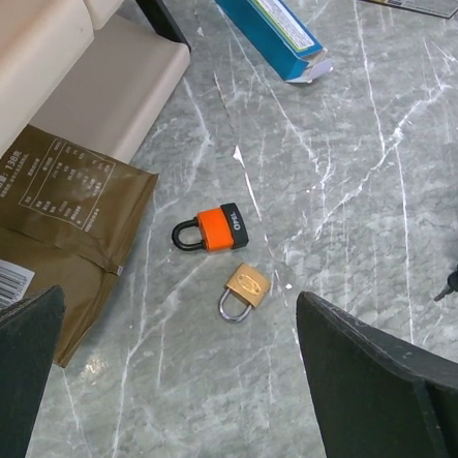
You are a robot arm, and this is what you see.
Which way do you tap the brown packet at x=41, y=217, left or right in this view, to open the gap between it and the brass padlock at x=244, y=289?
Left

A box must be placed so both the orange padlock at x=217, y=227 and the brown packet at x=41, y=217 are to its right in the image. Which one should it sit just beside, the brown packet at x=41, y=217 or the orange padlock at x=217, y=227?
The brown packet

If the image is covered over from the bottom upward, is the brass padlock at x=244, y=289 hidden before the brown packet at x=41, y=217?
Yes

